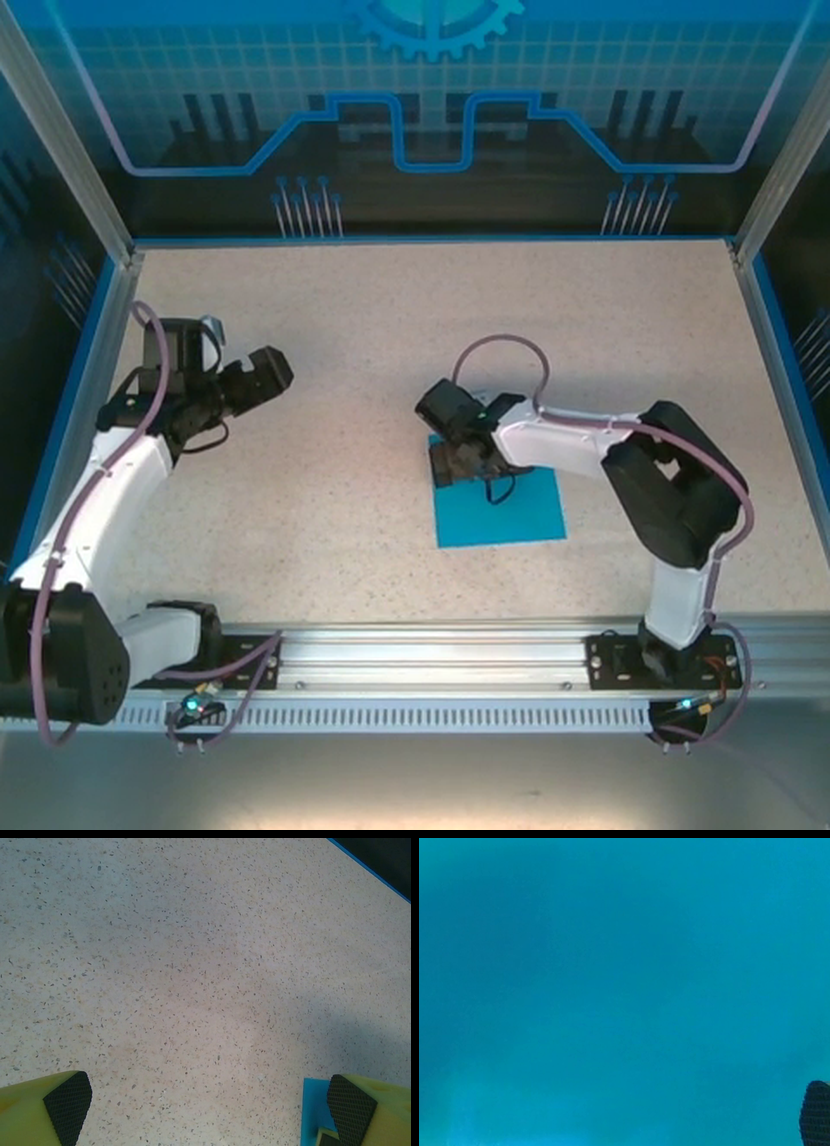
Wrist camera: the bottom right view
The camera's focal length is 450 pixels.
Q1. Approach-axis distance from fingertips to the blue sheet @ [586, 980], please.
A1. That'd be 0.5in.

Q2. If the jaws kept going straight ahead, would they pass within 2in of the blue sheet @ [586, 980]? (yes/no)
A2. yes

